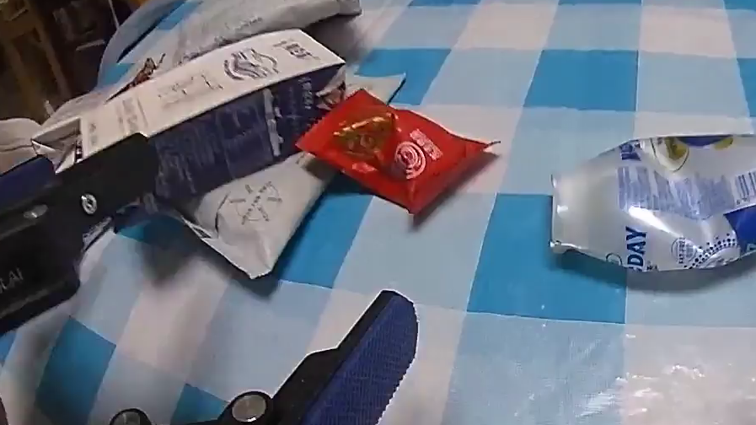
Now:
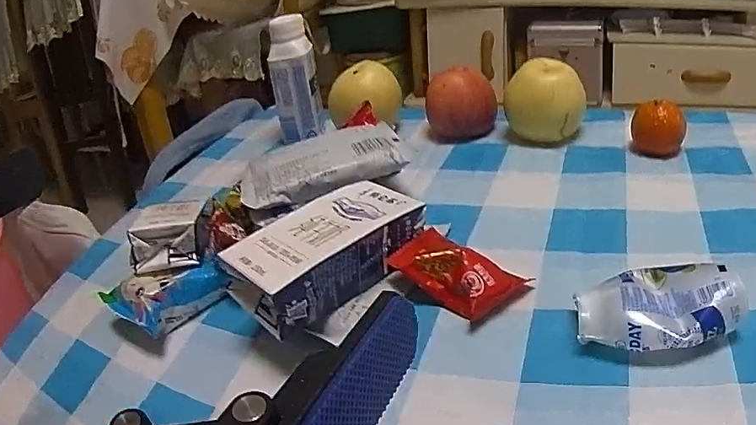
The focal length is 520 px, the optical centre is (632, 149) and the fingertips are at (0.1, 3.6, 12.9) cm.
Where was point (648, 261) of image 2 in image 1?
[663, 125]
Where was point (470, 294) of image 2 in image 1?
[407, 175]
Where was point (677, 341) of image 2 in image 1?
[699, 259]
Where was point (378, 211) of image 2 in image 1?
[274, 68]
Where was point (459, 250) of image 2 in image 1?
[392, 114]
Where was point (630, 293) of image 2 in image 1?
[632, 177]
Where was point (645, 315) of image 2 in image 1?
[653, 215]
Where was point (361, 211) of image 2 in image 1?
[255, 67]
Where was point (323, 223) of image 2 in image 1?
[199, 82]
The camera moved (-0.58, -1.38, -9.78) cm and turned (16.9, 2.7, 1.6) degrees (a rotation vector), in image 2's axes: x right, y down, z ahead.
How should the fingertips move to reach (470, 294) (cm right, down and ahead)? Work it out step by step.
In image 1: (407, 175)
Lens distortion: large, but it has little effect on this depth
Corrected for the turn = (407, 175) rotated by (-16.9, -2.7, -1.6) degrees = (365, 346)
Parallax in x = 365 − 470 = -105 px
Pixels from centre = 365 − 632 = -267 px
Depth = (focal length × move right − pixels from centre × move ahead) ÷ parallax = (520 × (-0.58) − (-267) × (-9.78)) ÷ (-105) = (-301.6 − 2611.26) ÷ (-105) = -2912.86 ÷ (-105) = 27.7 cm
Right of the camera ≈ -9.2 cm
Down from the camera ≈ 8.3 cm
Offset = (right, down, depth) − fingertips = (-9.2, 8.3, 27.7) − (0.1, 3.6, 12.9) = (-9.3, 4.7, 14.8) cm
Between the fingers? no
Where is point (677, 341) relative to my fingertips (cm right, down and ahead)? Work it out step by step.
In image 1: (699, 259)
Lens distortion: too large to triangulate
Depth by eye ≈ 25.1 cm
Right of the camera ≈ 2.3 cm
Down from the camera ≈ 9.8 cm
Offset = (right, down, depth) − fingertips = (2.3, 9.8, 25.1) − (0.1, 3.6, 12.9) = (2.2, 6.2, 12.2) cm
Between the fingers? no
